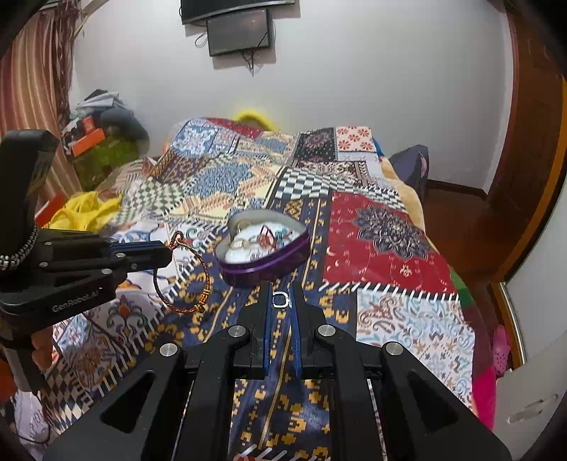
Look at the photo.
<question>Work out how far the patchwork bedspread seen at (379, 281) is from the camera's viewpoint. Roughly is fine.</question>
<answer>8in</answer>
<question>the small purple-rimmed jewelry box how wide
Roughly is fine.</question>
<answer>4in</answer>
<question>Roughly how far is the small purple-rimmed jewelry box seen at (284, 260) from the patchwork bedspread seen at (379, 281) in the actual scene? Roughly is fine.</question>
<answer>4in</answer>
